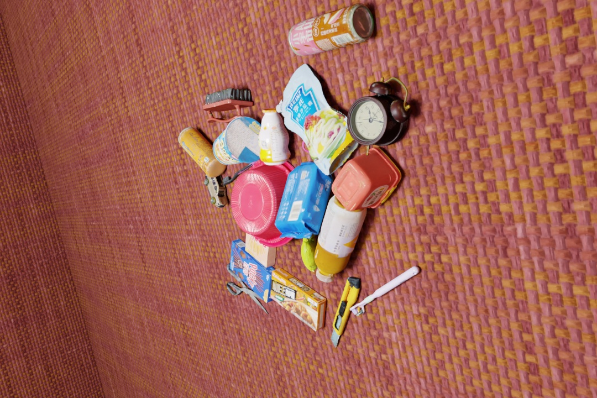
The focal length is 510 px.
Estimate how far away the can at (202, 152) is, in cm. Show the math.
Edges: (182, 129), (221, 174)
Actual size across the line of sight ≈ 14.5 cm
Size in the image = √((221 - 182)² + (174 - 129)²) = 60 px
Depth = focal length · actual size / size in the image = 510 · 14.5 / 60 = 123.2 cm
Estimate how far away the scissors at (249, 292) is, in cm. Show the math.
Edges: (226, 269), (268, 312)
Actual size across the line of sight ≈ 15.2 cm
Size in the image = √((268 - 226)² + (312 - 269)²) = 60 px
Depth = focal length · actual size / size in the image = 510 · 15.2 / 60 = 129.2 cm
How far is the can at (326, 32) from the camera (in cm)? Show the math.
Edges: (288, 42), (374, 18)
Actual size across the line of sight ≈ 14.4 cm
Size in the image = √((374 - 288)² + (42 - 18)²) = 89 px
Depth = focal length · actual size / size in the image = 510 · 14.4 / 89 = 82.5 cm
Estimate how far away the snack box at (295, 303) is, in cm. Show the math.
Edges: (271, 278), (324, 317)
Actual size across the line of sight ≈ 14.4 cm
Size in the image = √((324 - 271)² + (317 - 278)²) = 66 px
Depth = focal length · actual size / size in the image = 510 · 14.4 / 66 = 111.3 cm
